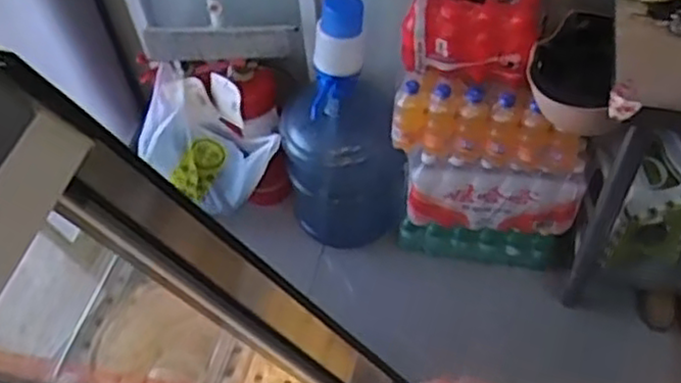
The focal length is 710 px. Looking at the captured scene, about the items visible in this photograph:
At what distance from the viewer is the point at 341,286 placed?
184.8cm

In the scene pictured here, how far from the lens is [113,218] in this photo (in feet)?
1.468

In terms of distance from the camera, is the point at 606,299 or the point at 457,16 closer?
the point at 457,16

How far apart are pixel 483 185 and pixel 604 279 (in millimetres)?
385

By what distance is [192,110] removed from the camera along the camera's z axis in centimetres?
164.6

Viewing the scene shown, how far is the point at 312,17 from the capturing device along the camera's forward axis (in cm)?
154.2

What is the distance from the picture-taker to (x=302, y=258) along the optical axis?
6.050ft

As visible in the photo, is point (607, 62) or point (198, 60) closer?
point (607, 62)

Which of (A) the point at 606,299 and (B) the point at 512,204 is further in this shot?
(A) the point at 606,299

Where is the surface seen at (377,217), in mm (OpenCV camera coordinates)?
(96, 62, 1761)

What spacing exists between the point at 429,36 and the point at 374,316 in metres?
0.830

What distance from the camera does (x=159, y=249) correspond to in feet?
1.536

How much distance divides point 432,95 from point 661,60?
1.438 feet

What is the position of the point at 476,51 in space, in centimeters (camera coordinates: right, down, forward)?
(25.8, -26.5, 131.2)

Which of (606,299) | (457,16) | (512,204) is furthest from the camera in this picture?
(606,299)

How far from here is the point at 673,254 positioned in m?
1.515

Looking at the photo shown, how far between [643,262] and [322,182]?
2.487 feet

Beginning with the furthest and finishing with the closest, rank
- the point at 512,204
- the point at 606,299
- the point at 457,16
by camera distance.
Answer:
1. the point at 606,299
2. the point at 512,204
3. the point at 457,16

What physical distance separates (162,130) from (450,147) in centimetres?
65.8

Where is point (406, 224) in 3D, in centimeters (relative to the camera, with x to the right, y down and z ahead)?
(16.6, 7.8, 173.1)

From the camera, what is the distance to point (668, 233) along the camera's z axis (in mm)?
1482

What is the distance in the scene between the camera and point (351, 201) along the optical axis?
167.4 centimetres

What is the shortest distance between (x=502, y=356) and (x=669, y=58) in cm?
93.4
